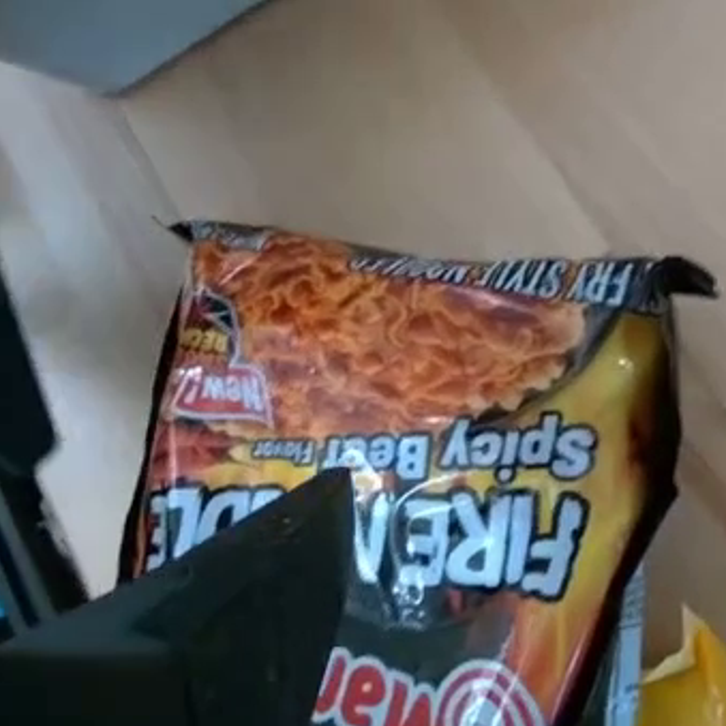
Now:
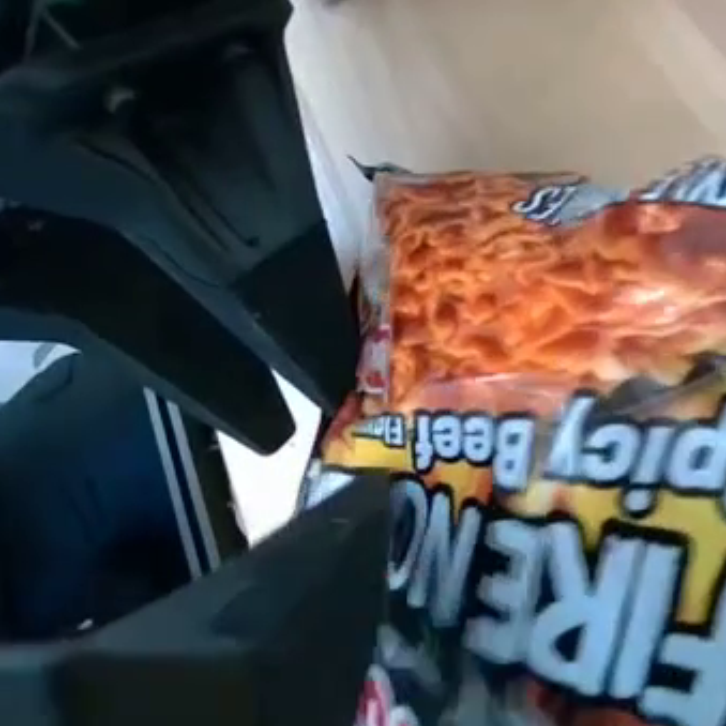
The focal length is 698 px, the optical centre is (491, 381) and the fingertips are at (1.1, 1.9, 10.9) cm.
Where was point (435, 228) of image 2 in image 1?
[288, 288]
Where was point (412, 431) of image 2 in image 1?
[321, 451]
